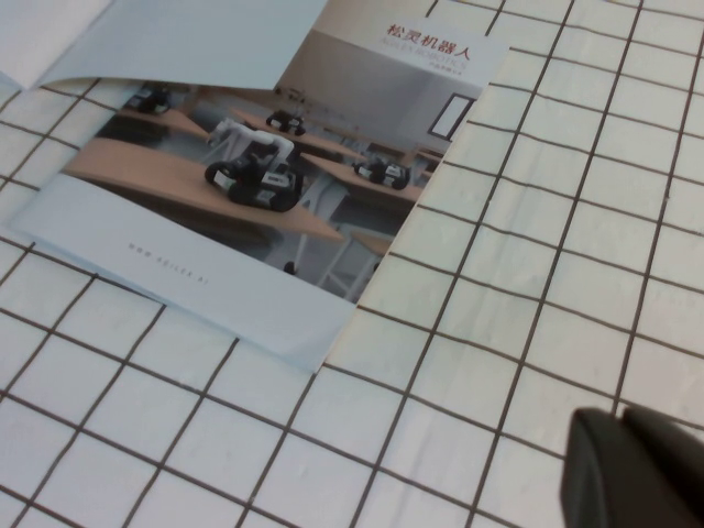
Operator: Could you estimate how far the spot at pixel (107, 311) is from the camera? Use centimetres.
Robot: about 37.4 cm
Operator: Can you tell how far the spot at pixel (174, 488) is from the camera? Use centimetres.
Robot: about 32.0 cm
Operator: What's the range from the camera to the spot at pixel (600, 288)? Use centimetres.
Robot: about 37.5 cm
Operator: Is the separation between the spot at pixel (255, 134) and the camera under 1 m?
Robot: yes
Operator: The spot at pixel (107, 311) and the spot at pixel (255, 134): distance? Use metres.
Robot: about 0.150 m
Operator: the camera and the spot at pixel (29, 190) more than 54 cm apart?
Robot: no
